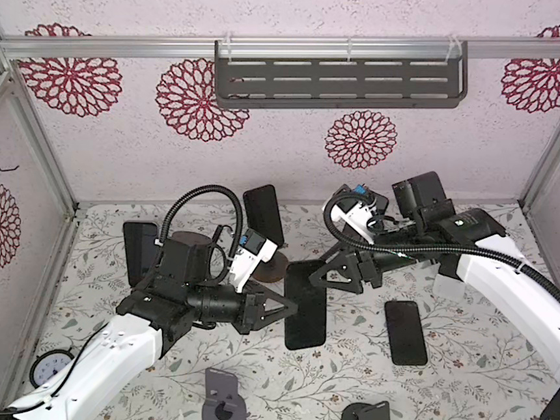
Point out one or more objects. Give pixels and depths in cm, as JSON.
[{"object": "front right black stand", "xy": [361, 418], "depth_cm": 80.3}, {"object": "front left grey round stand", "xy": [224, 410], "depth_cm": 84.6}]
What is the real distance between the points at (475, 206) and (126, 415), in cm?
95.4
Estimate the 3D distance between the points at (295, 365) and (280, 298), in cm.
26.8
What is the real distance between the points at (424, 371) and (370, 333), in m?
0.129
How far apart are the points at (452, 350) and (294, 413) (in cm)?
34.8
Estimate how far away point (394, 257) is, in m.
0.691
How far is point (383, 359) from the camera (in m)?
0.968
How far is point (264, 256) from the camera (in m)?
0.716
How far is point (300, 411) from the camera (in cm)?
89.9
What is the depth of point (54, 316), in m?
1.030
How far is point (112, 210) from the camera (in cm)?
122.9
